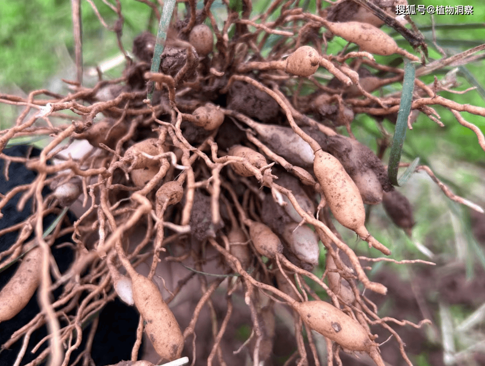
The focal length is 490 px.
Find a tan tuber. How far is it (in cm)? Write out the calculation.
Pixel: (343, 196)
Edge pixels: (316, 151), (387, 254)
Size in pixels = √((387 - 316)² + (254 - 151)²) = 125 px
True size ≈ 4.0 cm
Distance from the camera = focal length × true size / size in pixels = 490 × 4.0 / 125 = 15.7 cm
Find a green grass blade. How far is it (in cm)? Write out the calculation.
Pixel: (401, 122)
Edge pixels: (391, 183), (410, 61)
Size in pixels = √((410 - 391)² + (183 - 61)²) = 123 px
True size ≈ 4.2 cm
Distance from the camera = focal length × true size / size in pixels = 490 × 4.2 / 123 = 16.7 cm
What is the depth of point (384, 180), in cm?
17.8
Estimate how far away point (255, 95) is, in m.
0.189
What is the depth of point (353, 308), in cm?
17.2
